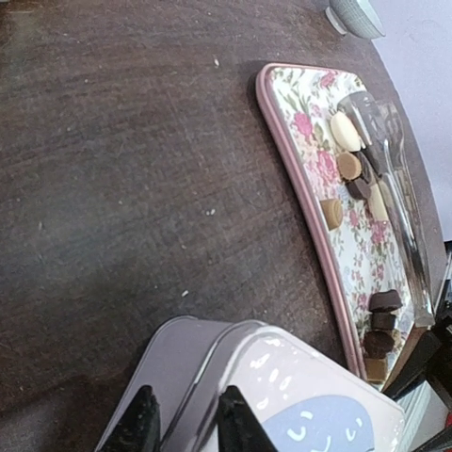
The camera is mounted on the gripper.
Operator: Report the horizontal and vertical correction that brings the gripper in line with the chocolate at pixel column 349, row 167.
Robot: 0.142 m right, 0.039 m up
Operator: How far ahead of the fingertips is the chocolate at pixel column 349, row 167, measured along the gripper's pointing direction?
Robot: About 0.190 m
